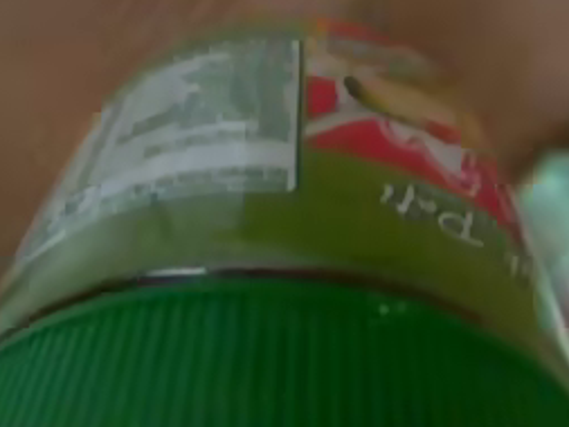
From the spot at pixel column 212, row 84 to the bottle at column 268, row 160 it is 0.020m.
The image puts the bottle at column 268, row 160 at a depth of 0.079m.
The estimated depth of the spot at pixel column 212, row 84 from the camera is 0.093m.
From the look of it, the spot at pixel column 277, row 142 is 0.081m from the camera.
